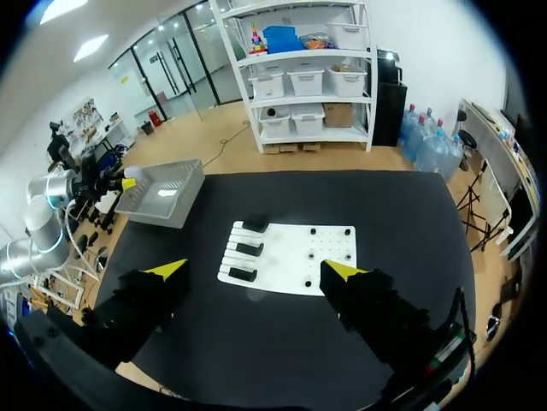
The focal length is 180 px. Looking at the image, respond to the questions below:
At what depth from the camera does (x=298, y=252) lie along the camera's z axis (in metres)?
0.374

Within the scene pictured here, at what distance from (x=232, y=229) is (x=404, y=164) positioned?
5.828 ft

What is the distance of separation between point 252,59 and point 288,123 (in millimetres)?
701

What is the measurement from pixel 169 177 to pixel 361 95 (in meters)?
1.511

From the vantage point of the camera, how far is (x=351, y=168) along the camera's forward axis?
4.906 feet

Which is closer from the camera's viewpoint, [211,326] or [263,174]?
[211,326]

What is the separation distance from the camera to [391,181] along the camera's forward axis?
1.402 feet

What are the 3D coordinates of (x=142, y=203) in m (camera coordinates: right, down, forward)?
(-0.494, 0.014, 0.626)

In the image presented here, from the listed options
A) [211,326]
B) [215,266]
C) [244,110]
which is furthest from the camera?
[244,110]

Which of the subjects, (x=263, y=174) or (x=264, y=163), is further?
(x=264, y=163)

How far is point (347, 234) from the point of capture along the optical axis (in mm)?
363

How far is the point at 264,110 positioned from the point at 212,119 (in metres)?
1.716

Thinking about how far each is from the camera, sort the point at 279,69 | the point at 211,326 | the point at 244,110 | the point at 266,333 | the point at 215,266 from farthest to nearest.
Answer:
the point at 244,110, the point at 279,69, the point at 215,266, the point at 211,326, the point at 266,333

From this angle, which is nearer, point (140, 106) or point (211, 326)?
point (211, 326)

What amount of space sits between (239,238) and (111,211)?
2660 mm

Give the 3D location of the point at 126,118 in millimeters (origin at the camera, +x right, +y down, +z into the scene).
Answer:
(-3437, -2046, 3243)

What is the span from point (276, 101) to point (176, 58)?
85.64 inches

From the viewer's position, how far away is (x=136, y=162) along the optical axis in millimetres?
2728

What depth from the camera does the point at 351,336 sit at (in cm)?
23.7

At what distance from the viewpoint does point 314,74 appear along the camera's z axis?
44.94 inches

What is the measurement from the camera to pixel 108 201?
192.6cm

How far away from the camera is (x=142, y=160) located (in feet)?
8.779

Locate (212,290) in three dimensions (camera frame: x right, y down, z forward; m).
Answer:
(-0.113, 0.205, 0.361)
